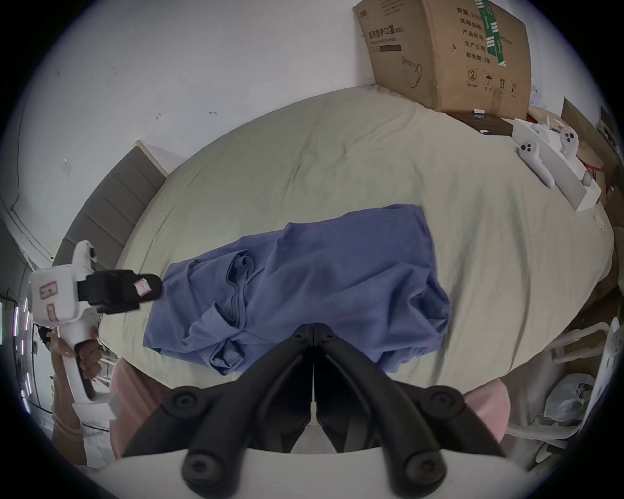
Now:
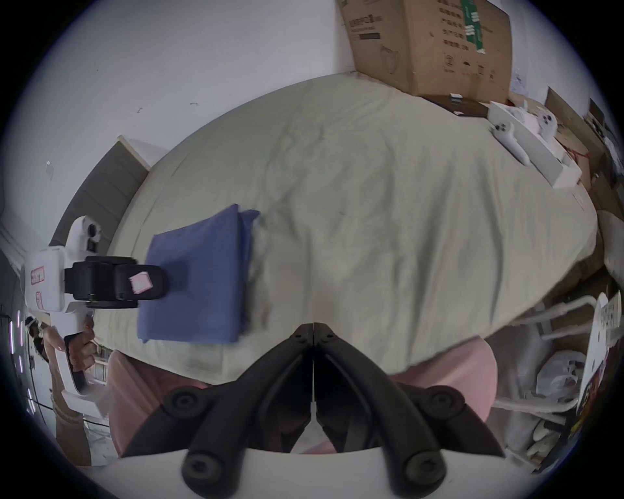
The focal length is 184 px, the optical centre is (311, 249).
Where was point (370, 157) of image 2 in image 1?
[397, 180]
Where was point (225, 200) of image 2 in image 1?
[242, 217]
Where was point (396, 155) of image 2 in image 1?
[423, 179]
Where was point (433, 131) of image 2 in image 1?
[460, 152]
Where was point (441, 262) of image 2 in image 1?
[470, 303]
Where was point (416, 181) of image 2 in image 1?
[446, 209]
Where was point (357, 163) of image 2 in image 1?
[384, 187]
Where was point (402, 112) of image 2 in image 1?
[427, 131]
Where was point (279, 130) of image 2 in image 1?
[300, 145]
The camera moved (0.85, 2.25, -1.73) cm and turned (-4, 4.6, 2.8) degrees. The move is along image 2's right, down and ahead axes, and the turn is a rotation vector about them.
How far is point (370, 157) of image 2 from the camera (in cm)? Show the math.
Match in image 1: (397, 180)
Lens distortion: too large to triangulate
Depth by eye ≈ 27.1 cm
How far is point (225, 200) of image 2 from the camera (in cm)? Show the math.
Match in image 1: (242, 217)
Lens distortion: too large to triangulate
Depth by eye ≈ 32.0 cm
